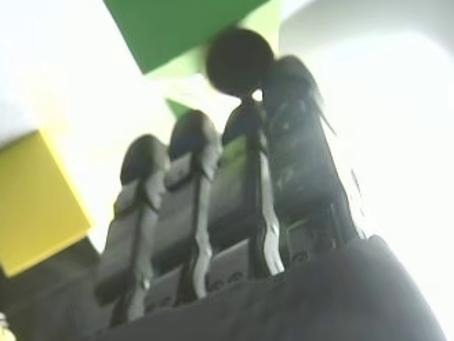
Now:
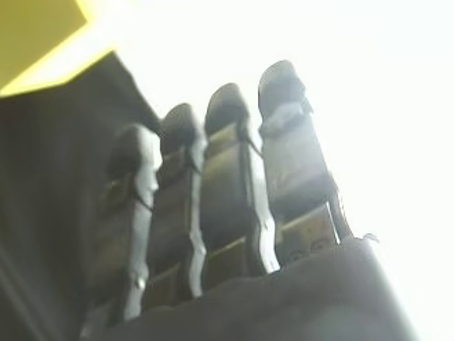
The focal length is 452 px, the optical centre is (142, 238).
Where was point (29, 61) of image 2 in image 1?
[40, 251]
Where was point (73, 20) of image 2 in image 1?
[80, 225]
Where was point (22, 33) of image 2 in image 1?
[36, 231]
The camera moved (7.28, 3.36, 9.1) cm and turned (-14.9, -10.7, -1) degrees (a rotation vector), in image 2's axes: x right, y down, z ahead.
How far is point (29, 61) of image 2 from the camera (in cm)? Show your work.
Match in image 1: (40, 251)
Lens distortion: small
Corrected for the turn = (40, 251) rotated by (14.9, 10.7, 1) degrees = (126, 131)
Disparity in x = 126 - 29 = 97 px
Pixels from centre = 126 - 142 = -16 px
Depth = (focal length * move right - pixels from centre * move ahead) / disparity = (452 * 7.28 - (-16) * 9.1) / 97 = (3290.56 - (-145.6)) / 97 = 3436.16 / 97 = 35.4 cm
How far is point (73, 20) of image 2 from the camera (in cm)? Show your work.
Match in image 1: (80, 225)
Lens distortion: small
Corrected for the turn = (80, 225) rotated by (14.9, 10.7, 1) degrees = (166, 104)
Disparity in x = 166 - 73 = 93 px
Pixels from centre = 166 - 142 = 24 px
Depth = (focal length * move right - pixels from centre * move ahead) / disparity = (452 * 7.28 - 24 * 9.1) / 93 = (3290.56 - 218.4) / 93 = 3072.16 / 93 = 33.0 cm
